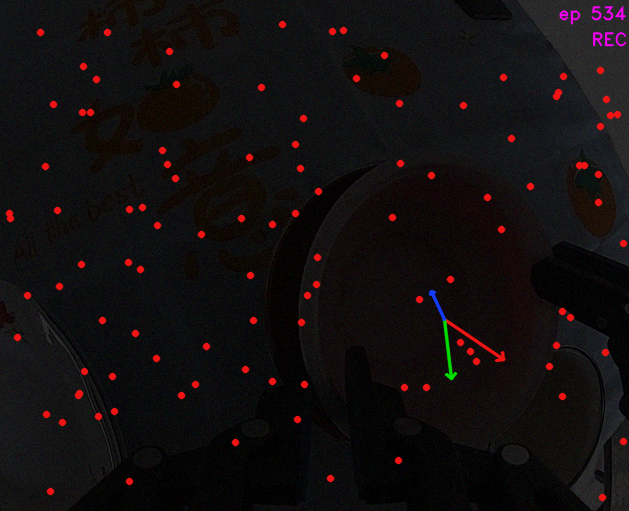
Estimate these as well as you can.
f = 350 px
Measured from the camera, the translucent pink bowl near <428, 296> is 169 millimeters away.
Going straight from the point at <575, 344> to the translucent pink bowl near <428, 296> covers 169 millimeters.
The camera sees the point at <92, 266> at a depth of 177 millimeters.
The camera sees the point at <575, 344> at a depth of 221 millimeters.
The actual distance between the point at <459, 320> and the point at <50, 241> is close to 241 millimeters.
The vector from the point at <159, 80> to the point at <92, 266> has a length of 133 millimeters.
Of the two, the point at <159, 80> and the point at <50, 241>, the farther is the point at <159, 80>.
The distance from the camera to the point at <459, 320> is 164 millimeters.
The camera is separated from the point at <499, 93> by 255 millimeters.
